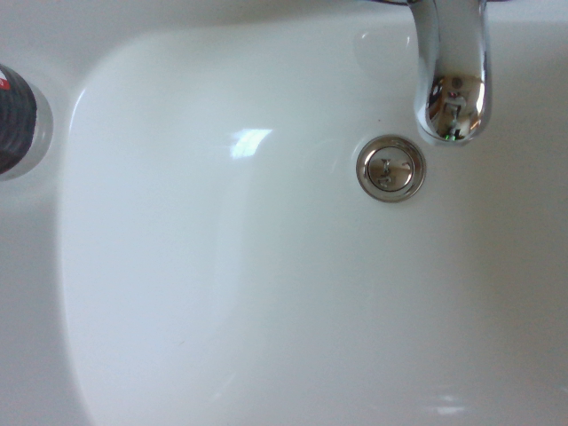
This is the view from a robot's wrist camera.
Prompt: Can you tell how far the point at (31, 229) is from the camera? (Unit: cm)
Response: 30.9

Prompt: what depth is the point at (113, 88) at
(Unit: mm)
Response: 311

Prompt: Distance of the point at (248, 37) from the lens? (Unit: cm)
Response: 30.8

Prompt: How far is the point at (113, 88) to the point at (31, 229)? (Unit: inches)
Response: 3.7

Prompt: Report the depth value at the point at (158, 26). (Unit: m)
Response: 0.309

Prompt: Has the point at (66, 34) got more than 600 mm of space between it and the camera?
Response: no

